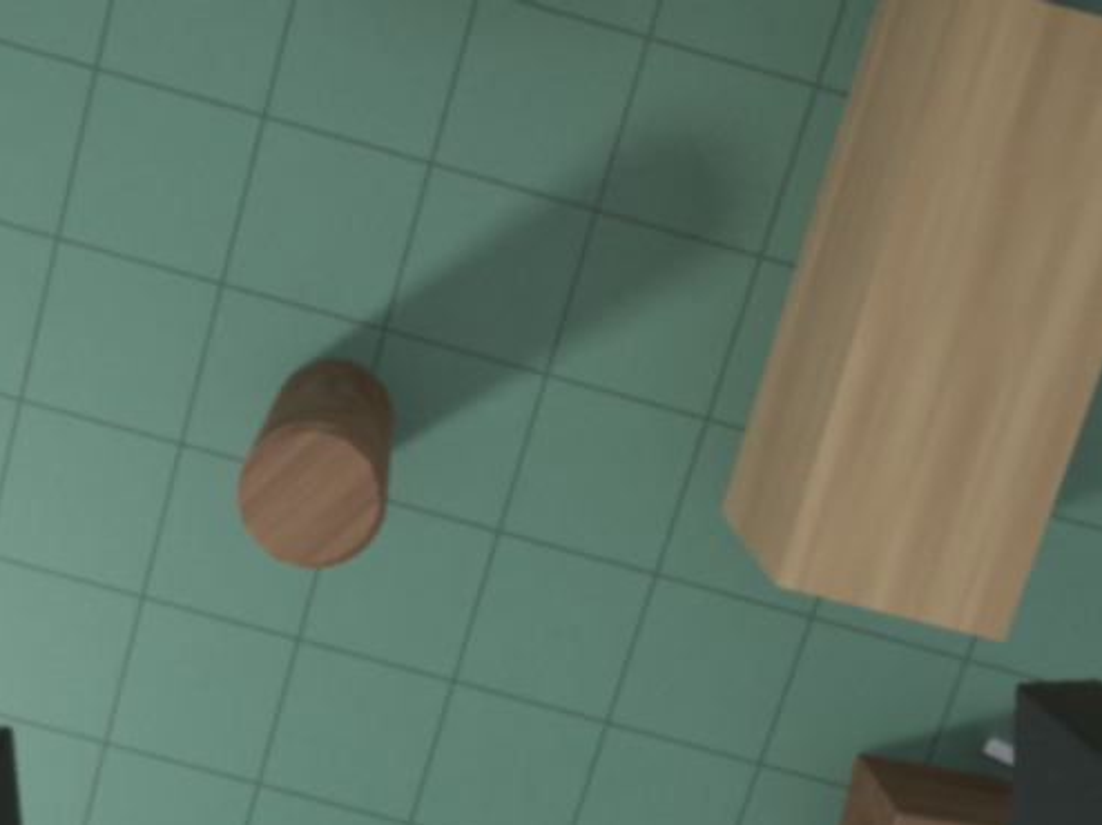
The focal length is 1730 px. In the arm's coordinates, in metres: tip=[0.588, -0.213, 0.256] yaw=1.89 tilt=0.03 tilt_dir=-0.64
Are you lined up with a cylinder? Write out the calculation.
Cylinder: at (320, 467)
Where the gripper would land: (458, 406)
Error right in the image ~ -0.024 m
Error up in the image ~ 0.004 m
Image right, in the arm's axes = (cos(yaw), sin(yaw)) = (cos(1.89), sin(1.89)) = (-0.314, 0.949)
Image up, in the arm's axes = (-sin(yaw), cos(yaw)) = (-0.949, -0.314)
Move = error right * image right + error up * image up = -0.024 * (-0.314, 0.949) + 0.004 * (-0.949, -0.314) = (0.004, -0.024) m
Target = tip + move = (0.588, -0.213) + (0.004, -0.024) = (0.592, -0.237) m
Length of the move = sqrt(0.004**2 + (-0.024)**2) = 0.024 m
Lined up (within 0.02 m)? 0.024 >= 0.02, so no
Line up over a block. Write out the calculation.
Block: at (958, 302)
Where the gripper would land: (458, 406)
Error right in the image ~ 0.082 m
Error up in the image ~ 0.024 m
Image right, in the arm's axes = (cos(yaw), sin(yaw)) = (cos(1.89), sin(1.89)) = (-0.314, 0.949)
Image up, in the arm's axes = (-sin(yaw), cos(yaw)) = (-0.949, -0.314)
Move = error right * image right + error up * image up = 0.082 * (-0.314, 0.949) + 0.024 * (-0.949, -0.314) = (-0.049, 0.070) m
Target = tip + move = (0.588, -0.213) + (-0.049, 0.070) = (0.539, -0.143) m
Length of the move = sqrt((-0.049)**2 + 0.070**2) = 0.085 m
Lined up already (within 0.02 m)? 0.085 >= 0.02, so no
